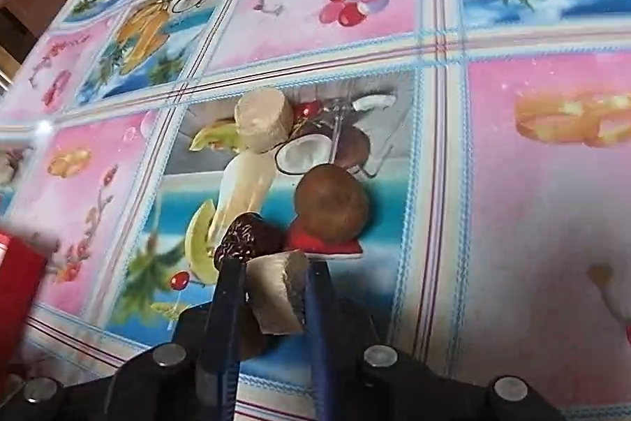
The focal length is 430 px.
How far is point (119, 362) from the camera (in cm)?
15.8
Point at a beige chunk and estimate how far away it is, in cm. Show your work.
Position in the image: (265, 119)
Edge pixels: (236, 126), (292, 114)
Size in pixels = √((292 − 236)² + (126 − 114)²) = 57 px
Actual size ≈ 2.4 cm
Distance = focal length × actual size ÷ size in pixels = 430 × 2.4 ÷ 57 = 18.1 cm
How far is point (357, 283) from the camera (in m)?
0.133
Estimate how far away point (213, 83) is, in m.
0.233
